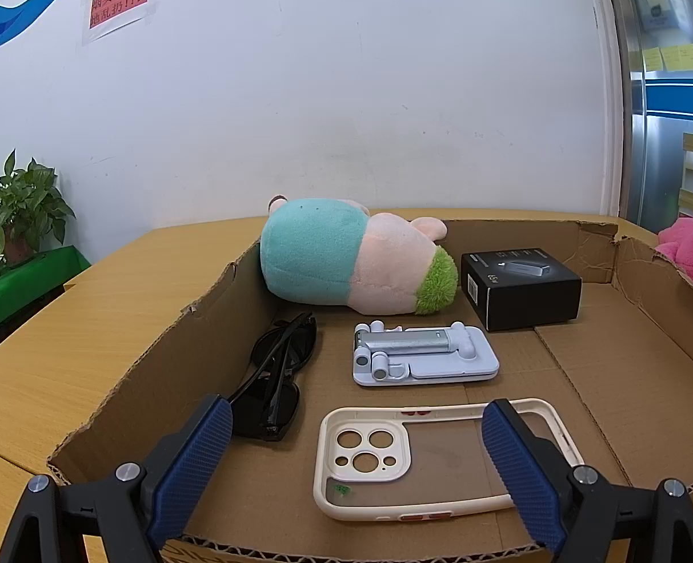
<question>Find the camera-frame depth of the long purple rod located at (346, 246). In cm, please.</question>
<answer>This image doesn't seem to have a long purple rod in it.</answer>
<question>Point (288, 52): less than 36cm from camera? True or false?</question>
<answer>false</answer>
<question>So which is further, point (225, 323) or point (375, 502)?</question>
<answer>point (225, 323)</answer>
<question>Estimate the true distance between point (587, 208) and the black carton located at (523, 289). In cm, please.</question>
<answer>79.6cm</answer>
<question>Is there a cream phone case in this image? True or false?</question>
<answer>true</answer>
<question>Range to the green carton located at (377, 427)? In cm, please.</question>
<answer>No green carton in view, so I can't say.</answer>
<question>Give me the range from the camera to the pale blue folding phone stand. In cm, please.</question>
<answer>24.4cm</answer>
